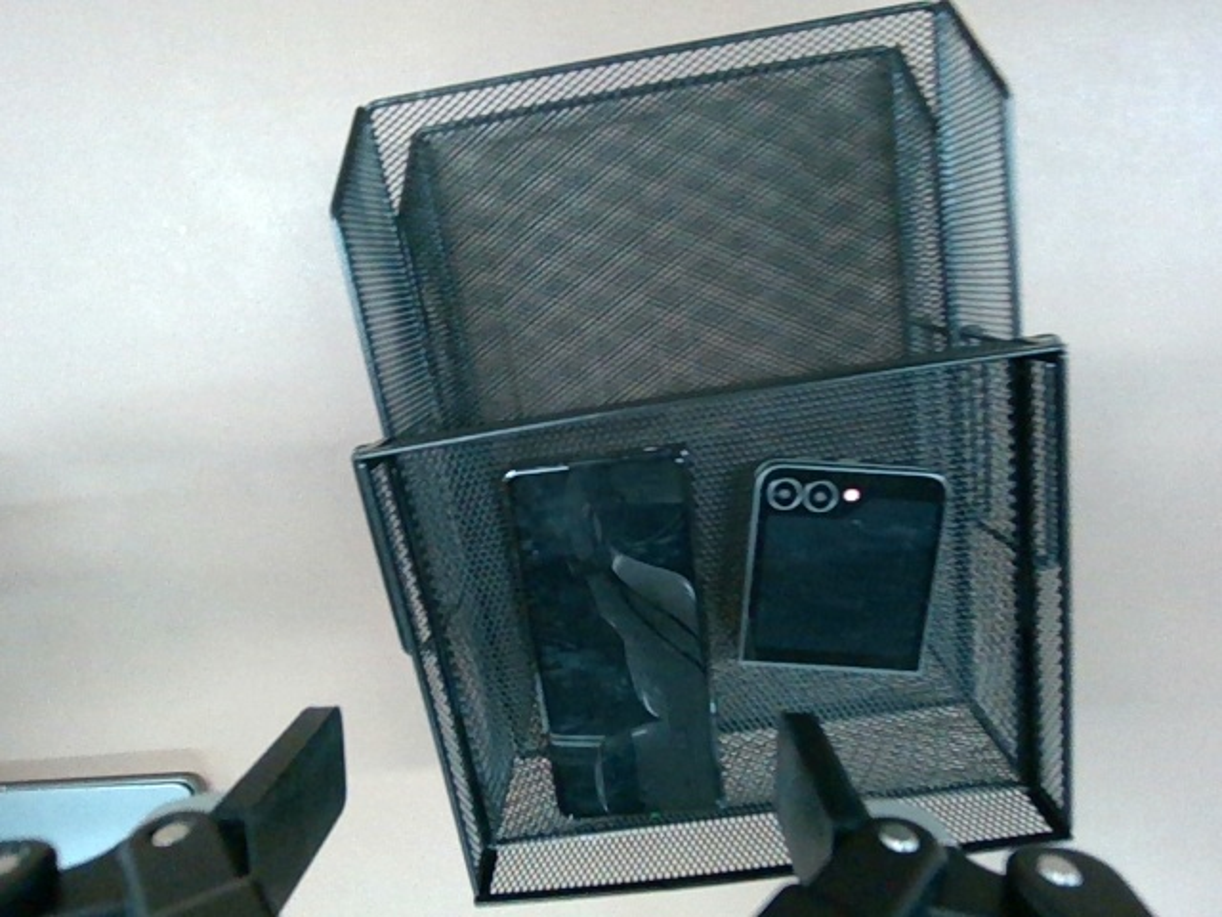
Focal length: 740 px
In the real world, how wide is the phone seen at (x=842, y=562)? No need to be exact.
I'd estimate 7 centimeters.
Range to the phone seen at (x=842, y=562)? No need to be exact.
I'd estimate 27 centimeters.
